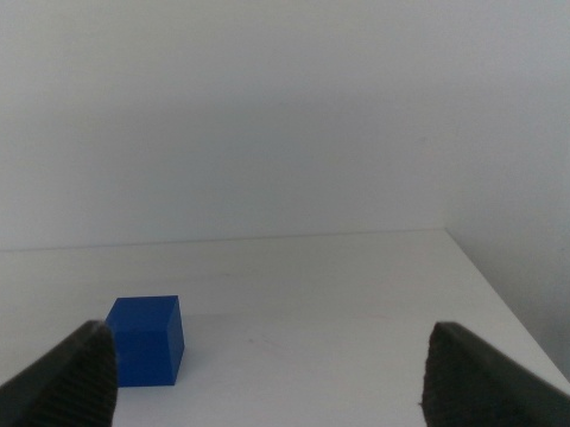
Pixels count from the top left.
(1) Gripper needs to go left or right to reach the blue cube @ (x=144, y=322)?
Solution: left
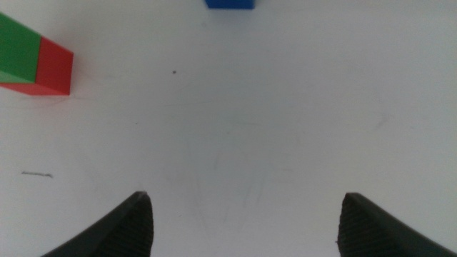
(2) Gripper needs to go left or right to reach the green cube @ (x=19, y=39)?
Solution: left
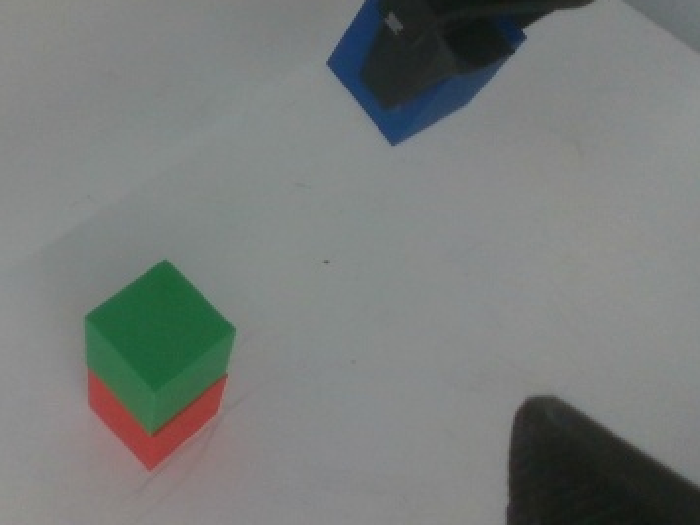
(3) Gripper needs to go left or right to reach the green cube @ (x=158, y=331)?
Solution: left
